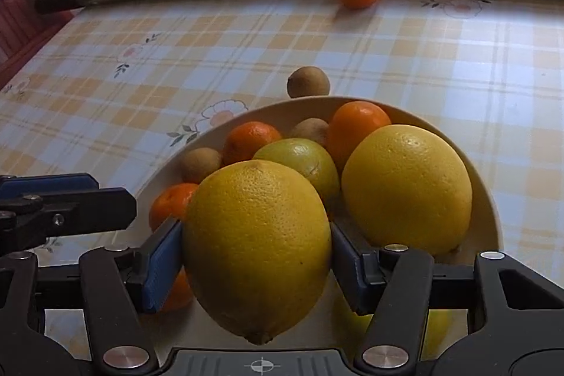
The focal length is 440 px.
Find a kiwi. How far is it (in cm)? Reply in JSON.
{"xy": [307, 81], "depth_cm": 28.0}
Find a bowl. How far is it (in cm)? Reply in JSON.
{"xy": [186, 328], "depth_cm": 20.2}
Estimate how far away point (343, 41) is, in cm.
33.5
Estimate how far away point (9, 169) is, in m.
0.369
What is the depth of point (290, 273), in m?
0.105
